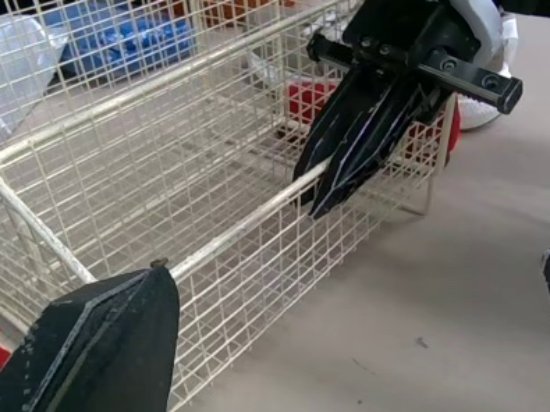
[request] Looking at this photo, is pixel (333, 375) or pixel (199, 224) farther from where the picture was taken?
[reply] Pixel (199, 224)
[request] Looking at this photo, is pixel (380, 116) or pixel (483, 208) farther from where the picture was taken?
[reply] Pixel (483, 208)
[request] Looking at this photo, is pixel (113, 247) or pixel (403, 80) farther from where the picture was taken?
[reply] Pixel (113, 247)
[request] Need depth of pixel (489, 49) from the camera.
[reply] ~25.2 centimetres
